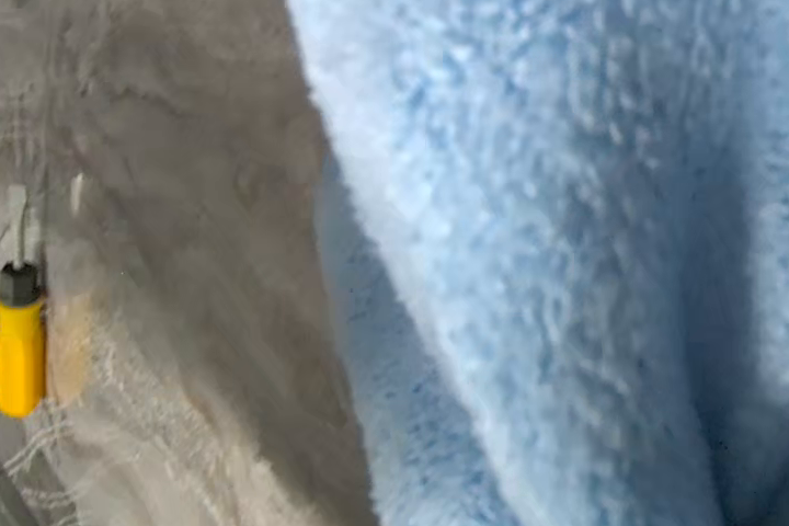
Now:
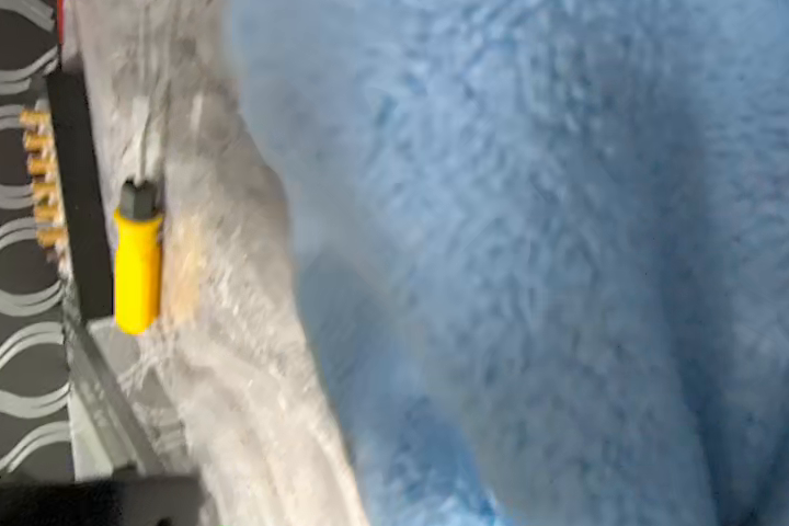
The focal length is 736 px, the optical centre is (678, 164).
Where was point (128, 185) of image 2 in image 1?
[7, 270]
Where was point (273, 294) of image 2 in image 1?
[155, 369]
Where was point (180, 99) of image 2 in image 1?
[58, 184]
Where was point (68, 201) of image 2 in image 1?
out of view
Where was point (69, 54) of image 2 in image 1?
out of view
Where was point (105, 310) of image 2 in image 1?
out of view
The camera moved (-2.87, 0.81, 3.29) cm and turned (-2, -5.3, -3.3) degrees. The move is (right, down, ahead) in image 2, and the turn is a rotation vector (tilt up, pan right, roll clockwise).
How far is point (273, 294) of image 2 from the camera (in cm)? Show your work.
In image 1: (155, 369)
Lens distortion: small, but non-square pixels can throw off triangulation
Estimated depth ≈ 26.1 cm
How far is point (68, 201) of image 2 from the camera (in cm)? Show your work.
In image 1: out of view, so can't triangulate
Estimated depth ≈ 45.6 cm
